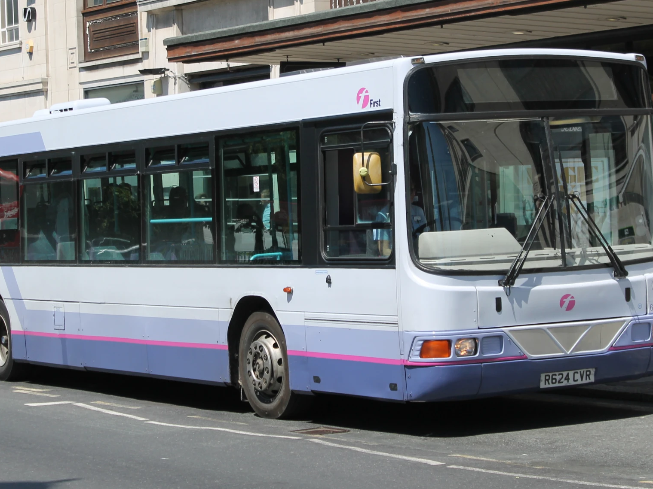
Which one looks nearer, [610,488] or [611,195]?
[610,488]

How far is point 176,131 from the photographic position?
11.8 m

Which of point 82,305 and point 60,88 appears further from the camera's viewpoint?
point 60,88

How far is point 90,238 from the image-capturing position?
1309cm

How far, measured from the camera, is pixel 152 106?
1215cm

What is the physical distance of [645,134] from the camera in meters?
10.4

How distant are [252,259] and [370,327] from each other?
1679mm

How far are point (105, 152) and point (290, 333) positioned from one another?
140 inches

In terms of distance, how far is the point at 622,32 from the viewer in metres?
19.0

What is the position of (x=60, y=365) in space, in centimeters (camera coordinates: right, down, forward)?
(-295, 135, 1365)

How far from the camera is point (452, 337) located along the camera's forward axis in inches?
362

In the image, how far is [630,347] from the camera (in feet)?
32.8

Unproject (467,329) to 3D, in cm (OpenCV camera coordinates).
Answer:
(104, 63, 923)

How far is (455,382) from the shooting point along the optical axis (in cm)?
924

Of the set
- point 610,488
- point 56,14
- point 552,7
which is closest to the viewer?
point 610,488

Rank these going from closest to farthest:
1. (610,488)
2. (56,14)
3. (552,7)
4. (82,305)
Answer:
(610,488) < (82,305) < (552,7) < (56,14)

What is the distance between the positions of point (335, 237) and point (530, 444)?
2.24m

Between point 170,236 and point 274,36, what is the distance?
29.0 feet

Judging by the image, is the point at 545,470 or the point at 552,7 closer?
the point at 545,470

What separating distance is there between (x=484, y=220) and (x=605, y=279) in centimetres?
123

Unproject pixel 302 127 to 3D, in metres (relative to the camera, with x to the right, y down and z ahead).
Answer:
(-0.20, -0.98, 10.35)

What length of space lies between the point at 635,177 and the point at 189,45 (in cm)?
1299

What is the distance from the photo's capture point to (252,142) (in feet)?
35.8
